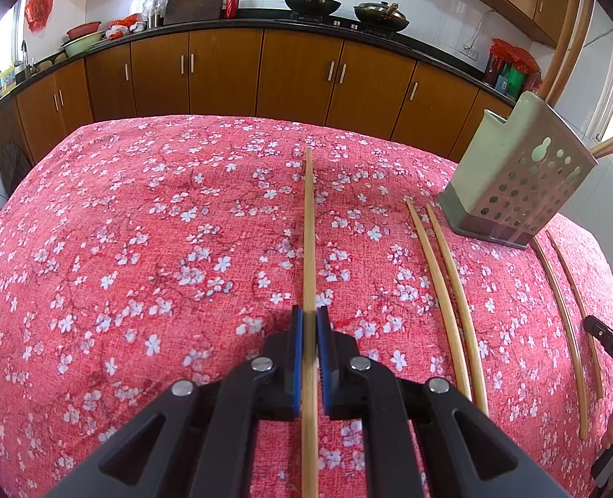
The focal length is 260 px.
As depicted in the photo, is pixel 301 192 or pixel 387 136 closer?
pixel 301 192

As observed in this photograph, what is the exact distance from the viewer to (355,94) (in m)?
1.11

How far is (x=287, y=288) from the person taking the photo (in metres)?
0.14

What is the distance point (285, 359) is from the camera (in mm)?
84

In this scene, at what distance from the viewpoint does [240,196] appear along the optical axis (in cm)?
17.9

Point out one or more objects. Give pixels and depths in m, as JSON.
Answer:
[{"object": "grey holder", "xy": [516, 181], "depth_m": 0.151}]

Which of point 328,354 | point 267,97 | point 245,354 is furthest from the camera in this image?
point 267,97

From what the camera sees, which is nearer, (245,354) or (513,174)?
(245,354)

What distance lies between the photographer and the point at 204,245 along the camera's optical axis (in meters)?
0.14

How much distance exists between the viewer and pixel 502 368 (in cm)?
12.0

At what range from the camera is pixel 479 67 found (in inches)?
48.45

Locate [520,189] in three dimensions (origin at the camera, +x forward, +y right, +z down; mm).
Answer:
(156, 182, -51)

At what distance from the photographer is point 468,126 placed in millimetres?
1164

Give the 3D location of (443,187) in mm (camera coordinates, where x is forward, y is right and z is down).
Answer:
(245, 149, -67)

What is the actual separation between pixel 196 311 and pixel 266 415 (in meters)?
0.07

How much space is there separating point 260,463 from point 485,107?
1.70 m

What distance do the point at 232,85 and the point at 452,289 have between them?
1.34 metres

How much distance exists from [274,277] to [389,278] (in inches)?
2.78
